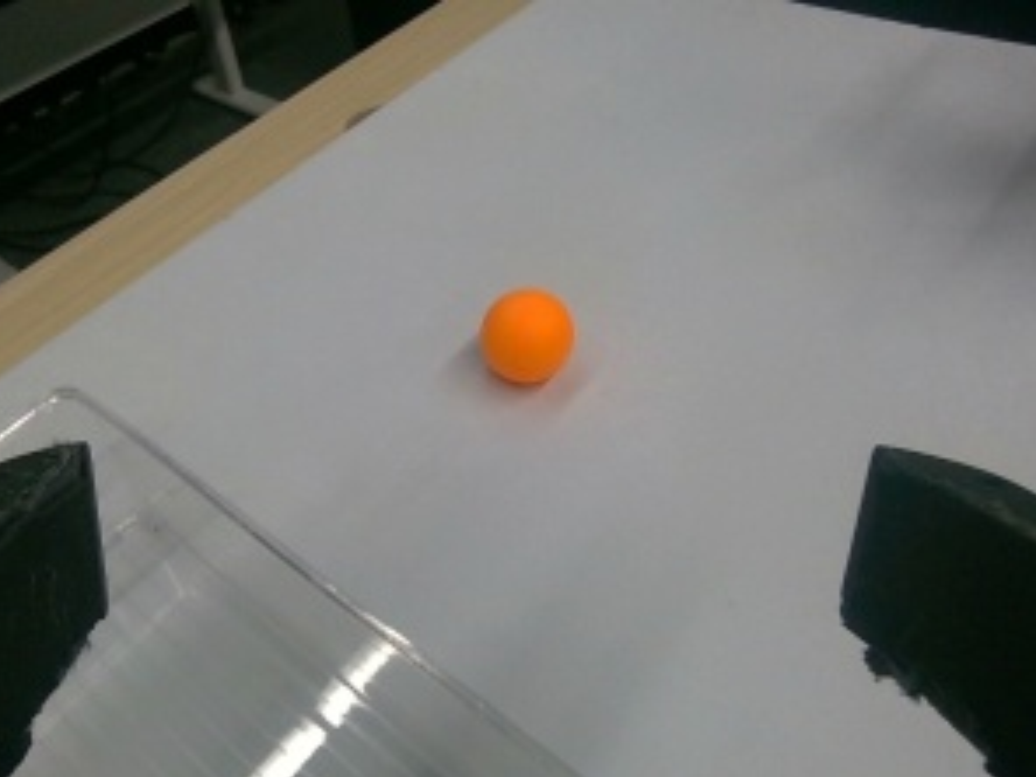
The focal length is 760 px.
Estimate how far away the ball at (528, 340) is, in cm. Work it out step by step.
True span ≈ 4.2 cm
Edges: (528, 288), (528, 386)
Span in pixels = 386 - 288 = 98 px
Distance = focal length × true span / span in pixels = 760 × 4.2 / 98 = 32.6 cm
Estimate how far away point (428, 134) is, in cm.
49.7
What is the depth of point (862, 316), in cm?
35.0
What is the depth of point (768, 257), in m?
0.383
